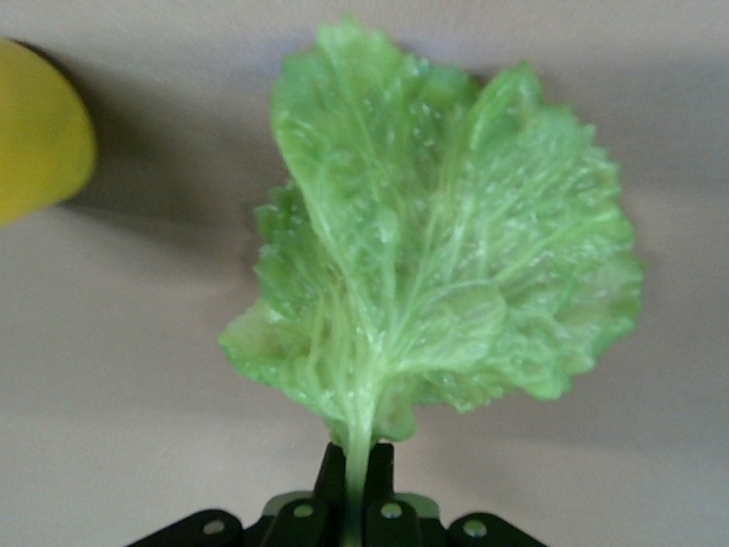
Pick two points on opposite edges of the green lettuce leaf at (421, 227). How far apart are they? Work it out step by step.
True size ≈ 12.5 cm
Opposite edges: (245, 376), (564, 107)
Size in pixels = √((564 - 245)² + (376 - 107)²) = 417 px
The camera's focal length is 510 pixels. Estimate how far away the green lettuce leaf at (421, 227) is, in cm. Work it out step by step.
Distance = focal length × true size / size in pixels = 510 × 12.5 / 417 = 15.3 cm
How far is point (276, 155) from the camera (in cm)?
15.4
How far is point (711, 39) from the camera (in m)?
0.126
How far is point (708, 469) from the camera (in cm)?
19.4
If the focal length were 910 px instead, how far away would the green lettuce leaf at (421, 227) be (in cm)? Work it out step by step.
Distance = focal length × true size / size in pixels = 910 × 12.5 / 417 = 27.3 cm
